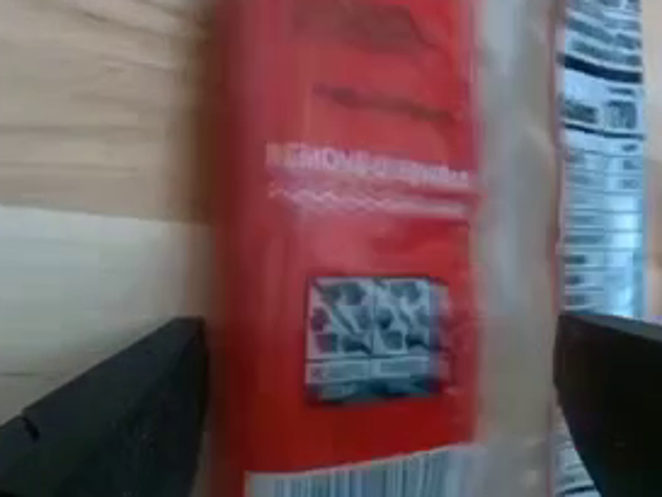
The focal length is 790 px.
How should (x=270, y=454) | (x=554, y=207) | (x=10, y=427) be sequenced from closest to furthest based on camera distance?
(x=10, y=427), (x=270, y=454), (x=554, y=207)

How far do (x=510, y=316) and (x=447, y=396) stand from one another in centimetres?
2.0

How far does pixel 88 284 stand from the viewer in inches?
3.79

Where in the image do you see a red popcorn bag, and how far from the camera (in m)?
(403, 330), 0.116 m

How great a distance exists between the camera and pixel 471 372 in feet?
0.41

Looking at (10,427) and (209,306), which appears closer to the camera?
(10,427)

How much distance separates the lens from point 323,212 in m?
0.11

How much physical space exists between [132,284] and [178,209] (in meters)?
0.01

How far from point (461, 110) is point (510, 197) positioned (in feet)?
0.06

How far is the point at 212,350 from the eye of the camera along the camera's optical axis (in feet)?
0.36

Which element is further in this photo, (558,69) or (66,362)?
(558,69)

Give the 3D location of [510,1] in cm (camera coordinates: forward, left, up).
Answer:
(13.2, -3.0, 4.2)

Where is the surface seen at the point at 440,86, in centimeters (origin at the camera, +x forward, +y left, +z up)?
(12.0, -1.7, 2.5)

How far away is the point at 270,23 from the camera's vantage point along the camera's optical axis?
0.10 metres

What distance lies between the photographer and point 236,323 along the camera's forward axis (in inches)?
4.14

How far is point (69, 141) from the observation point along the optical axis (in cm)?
9.5

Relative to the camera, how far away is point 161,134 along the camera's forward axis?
0.338 ft

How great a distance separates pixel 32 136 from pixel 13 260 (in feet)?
0.05
